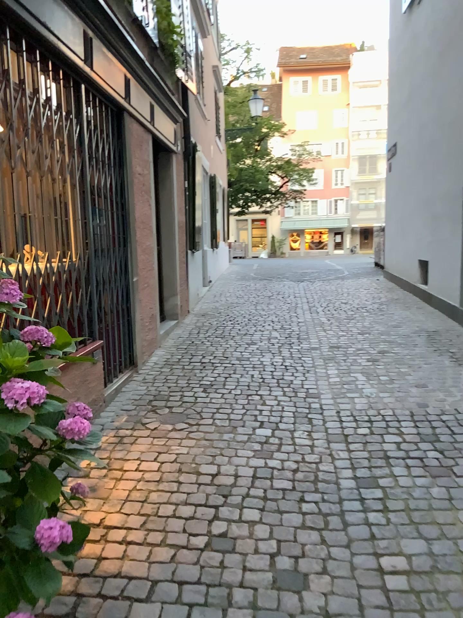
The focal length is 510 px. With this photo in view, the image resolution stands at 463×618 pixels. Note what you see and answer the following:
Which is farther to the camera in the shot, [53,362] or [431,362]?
[431,362]

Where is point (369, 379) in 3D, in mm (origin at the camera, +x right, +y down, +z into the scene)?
(1087, 603, 4023)

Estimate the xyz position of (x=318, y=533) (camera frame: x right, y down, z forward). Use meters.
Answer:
(0.36, 0.96, 2.13)

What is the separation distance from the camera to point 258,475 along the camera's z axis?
8.50 ft

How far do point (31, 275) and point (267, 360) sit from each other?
255 centimetres

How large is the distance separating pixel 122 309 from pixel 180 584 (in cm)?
259

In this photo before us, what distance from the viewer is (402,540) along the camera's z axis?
2061 millimetres

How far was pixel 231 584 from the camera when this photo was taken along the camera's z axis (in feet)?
5.97

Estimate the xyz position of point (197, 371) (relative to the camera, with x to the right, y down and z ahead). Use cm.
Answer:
(-28, 59, 436)

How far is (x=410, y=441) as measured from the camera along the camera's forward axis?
289 cm

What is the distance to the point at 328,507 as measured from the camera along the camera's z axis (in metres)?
2.32

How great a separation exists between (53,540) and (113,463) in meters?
1.57

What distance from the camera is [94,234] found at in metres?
3.52

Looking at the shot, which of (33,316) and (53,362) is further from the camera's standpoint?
(33,316)

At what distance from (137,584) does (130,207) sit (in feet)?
9.88

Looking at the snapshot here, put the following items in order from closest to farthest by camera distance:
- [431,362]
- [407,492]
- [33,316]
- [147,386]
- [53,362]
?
1. [53,362]
2. [407,492]
3. [33,316]
4. [147,386]
5. [431,362]

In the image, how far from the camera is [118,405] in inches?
139

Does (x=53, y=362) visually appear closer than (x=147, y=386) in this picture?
Yes

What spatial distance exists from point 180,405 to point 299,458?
1072 mm

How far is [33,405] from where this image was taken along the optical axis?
141cm

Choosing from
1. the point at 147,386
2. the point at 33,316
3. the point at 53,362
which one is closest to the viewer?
the point at 53,362

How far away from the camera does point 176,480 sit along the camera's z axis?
2.53 meters

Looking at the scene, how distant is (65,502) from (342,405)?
2.34 metres
